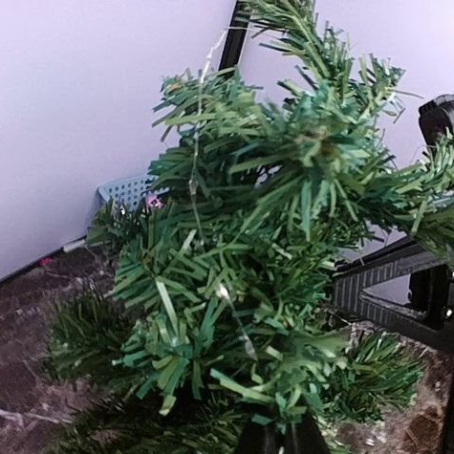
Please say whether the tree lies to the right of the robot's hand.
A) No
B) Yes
A
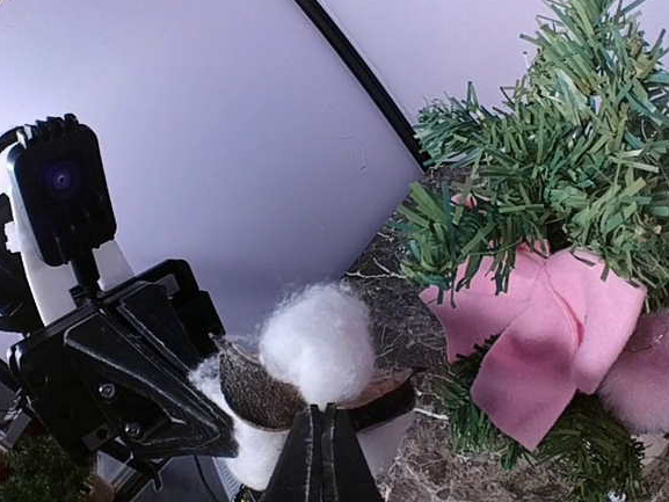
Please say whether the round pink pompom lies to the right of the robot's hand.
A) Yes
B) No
A
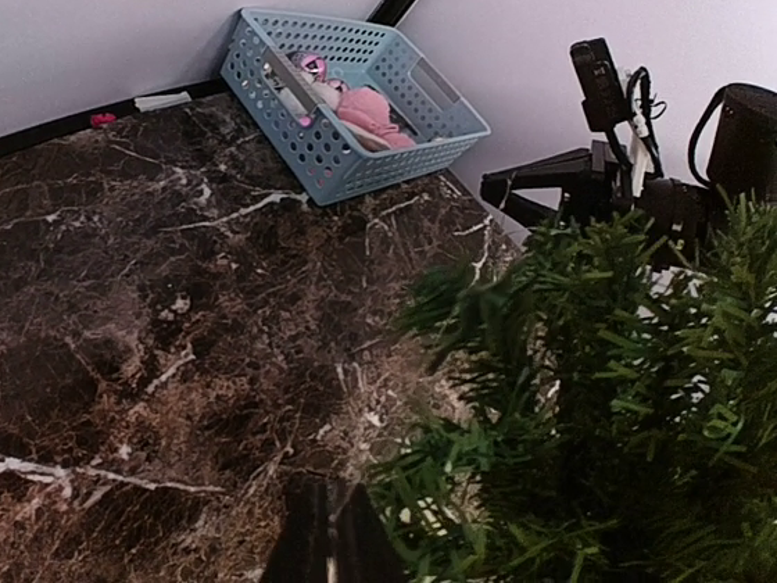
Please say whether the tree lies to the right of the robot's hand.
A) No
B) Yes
B
